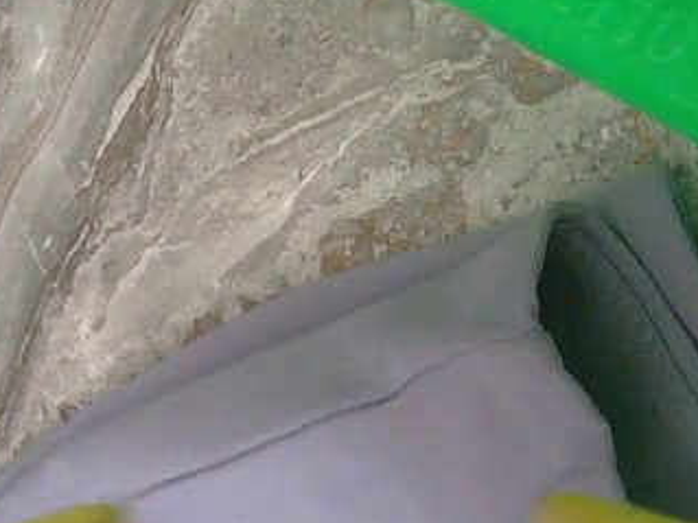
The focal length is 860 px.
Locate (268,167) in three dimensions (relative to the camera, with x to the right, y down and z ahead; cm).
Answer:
(-2.4, -2.7, 24.6)

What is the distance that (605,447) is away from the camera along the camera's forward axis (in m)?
0.17

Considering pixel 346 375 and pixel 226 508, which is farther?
pixel 226 508

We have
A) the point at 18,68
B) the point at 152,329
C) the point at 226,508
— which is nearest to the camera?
the point at 226,508

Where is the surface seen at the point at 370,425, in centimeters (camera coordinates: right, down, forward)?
(0.5, 3.8, 20.1)

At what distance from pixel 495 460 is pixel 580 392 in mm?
24

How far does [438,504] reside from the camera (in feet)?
0.63

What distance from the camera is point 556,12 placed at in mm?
76

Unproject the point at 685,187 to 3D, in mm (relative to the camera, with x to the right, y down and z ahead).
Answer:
(66, -15, 169)

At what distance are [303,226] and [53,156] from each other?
13.4 cm

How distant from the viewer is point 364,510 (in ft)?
0.67

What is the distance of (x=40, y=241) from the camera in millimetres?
335

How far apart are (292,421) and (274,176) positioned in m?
0.07

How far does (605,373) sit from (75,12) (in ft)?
0.74

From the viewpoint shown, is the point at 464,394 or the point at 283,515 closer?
the point at 464,394

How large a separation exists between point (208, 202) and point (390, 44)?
0.274 feet

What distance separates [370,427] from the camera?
0.660 feet

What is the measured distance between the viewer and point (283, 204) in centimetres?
24.3

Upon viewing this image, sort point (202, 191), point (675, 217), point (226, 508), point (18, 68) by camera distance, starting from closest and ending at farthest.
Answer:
point (675, 217)
point (226, 508)
point (202, 191)
point (18, 68)

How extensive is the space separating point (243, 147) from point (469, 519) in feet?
0.40

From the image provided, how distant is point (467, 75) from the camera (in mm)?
198

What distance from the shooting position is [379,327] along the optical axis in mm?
203

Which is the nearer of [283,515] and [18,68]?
[283,515]
